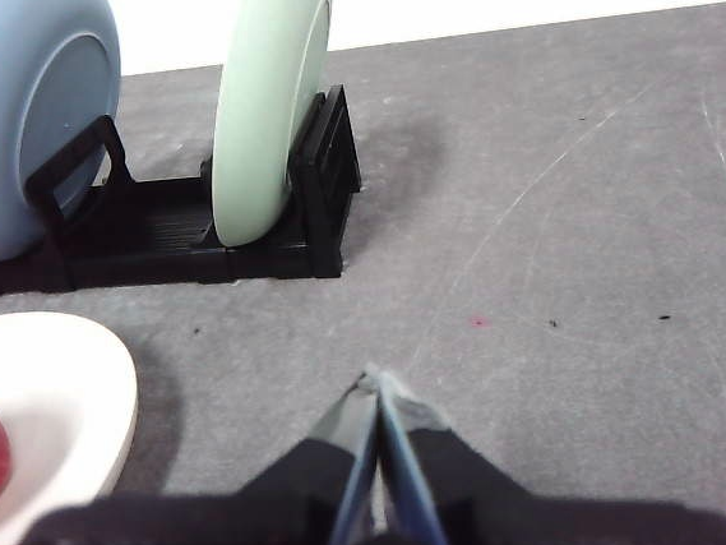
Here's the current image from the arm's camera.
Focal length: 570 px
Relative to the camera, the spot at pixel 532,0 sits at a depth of 680 millimeters.
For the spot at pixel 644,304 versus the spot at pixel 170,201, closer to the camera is the spot at pixel 644,304.
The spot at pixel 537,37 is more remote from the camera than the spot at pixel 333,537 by 578 millimeters.
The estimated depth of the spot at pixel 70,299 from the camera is 378 millimeters.
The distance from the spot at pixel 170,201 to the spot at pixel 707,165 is 387 millimeters.
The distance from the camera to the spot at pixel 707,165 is 382 millimeters.
